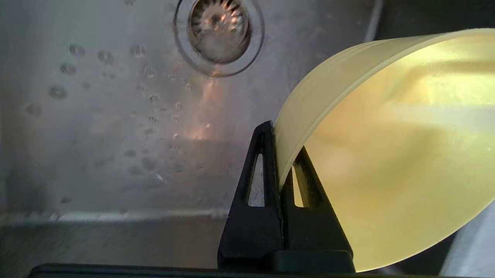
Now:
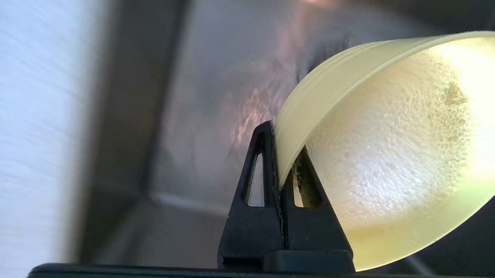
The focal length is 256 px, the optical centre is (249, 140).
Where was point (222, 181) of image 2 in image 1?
[106, 185]
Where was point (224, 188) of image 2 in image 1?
[111, 193]
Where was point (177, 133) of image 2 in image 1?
[22, 134]
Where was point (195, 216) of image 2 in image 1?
[72, 236]
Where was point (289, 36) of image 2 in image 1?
out of view
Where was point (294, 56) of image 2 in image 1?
[169, 15]
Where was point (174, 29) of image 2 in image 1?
out of view
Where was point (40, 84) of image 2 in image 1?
out of view
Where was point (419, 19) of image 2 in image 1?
out of view
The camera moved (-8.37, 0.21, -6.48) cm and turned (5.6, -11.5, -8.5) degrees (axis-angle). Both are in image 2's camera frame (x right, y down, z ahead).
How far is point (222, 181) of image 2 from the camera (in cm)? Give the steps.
Match in image 1: (106, 185)
Lens distortion: small
With the camera's turn undone = (106, 185) rotated by (-5.6, 11.5, 8.5) degrees = (159, 189)
Parallax in x = 159 - 222 = -63 px
Pixels from centre = 159 - 249 = -90 px
Depth = (focal length * move right - pixels from centre * move ahead) / parallax = (256 * (-8.37) - (-90) * (-6.48)) / (-63) = (-2142.72 - 583.2) / (-63) = -2725.92 / (-63) = 43.3 cm
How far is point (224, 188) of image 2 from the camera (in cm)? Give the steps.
Match in image 1: (111, 193)
Lens distortion: small
With the camera's turn undone = (111, 193) rotated by (-5.6, 11.5, 8.5) degrees = (162, 198)
Parallax in x = 162 - 224 = -62 px
Pixels from centre = 162 - 249 = -87 px
Depth = (focal length * move right - pixels from centre * move ahead) / parallax = (256 * (-8.37) - (-87) * (-6.48)) / (-62) = (-2142.72 - 563.76) / (-62) = -2706.48 / (-62) = 43.7 cm
